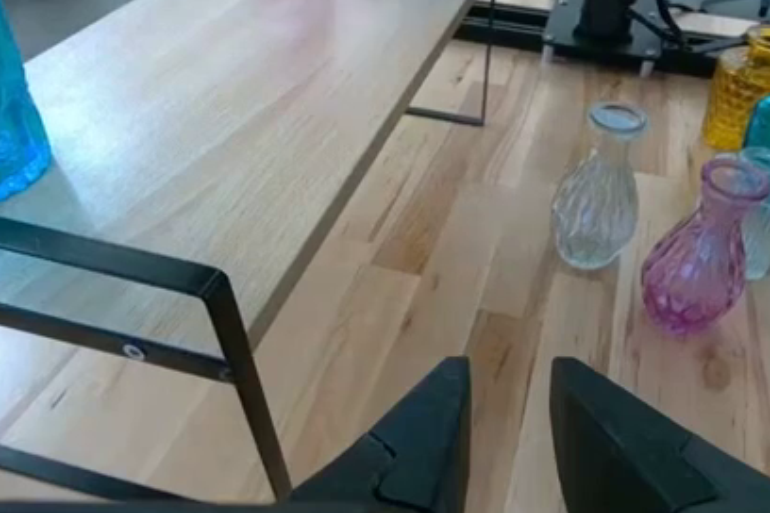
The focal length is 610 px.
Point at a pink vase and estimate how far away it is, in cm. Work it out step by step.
Pixel: (695, 261)
Edges: (662, 327), (760, 170)
Size in the image = √((760 - 662)² + (327 - 170)²) = 185 px
Actual size ≈ 11.2 cm
Depth = focal length × actual size / size in the image = 610 × 11.2 / 185 = 36.9 cm
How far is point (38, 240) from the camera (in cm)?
17.2
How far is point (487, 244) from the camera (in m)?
0.451
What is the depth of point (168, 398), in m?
0.344
